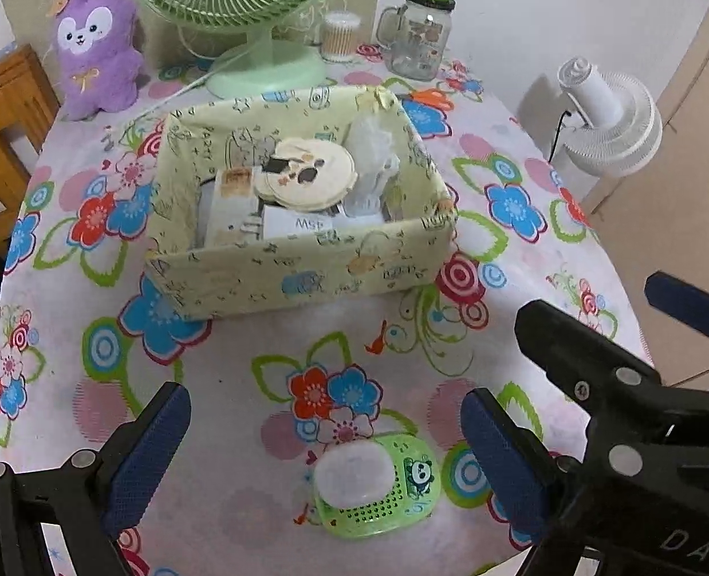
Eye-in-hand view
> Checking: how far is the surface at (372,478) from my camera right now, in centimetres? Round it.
Around 21 cm
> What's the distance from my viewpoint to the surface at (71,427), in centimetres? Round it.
Around 20 cm
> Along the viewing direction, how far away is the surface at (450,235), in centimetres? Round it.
Around 22 cm
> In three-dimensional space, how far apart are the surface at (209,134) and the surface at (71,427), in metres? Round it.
Around 0.28 m
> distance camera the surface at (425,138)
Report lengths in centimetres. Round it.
Around 40 cm
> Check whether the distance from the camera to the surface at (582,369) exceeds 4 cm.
Yes
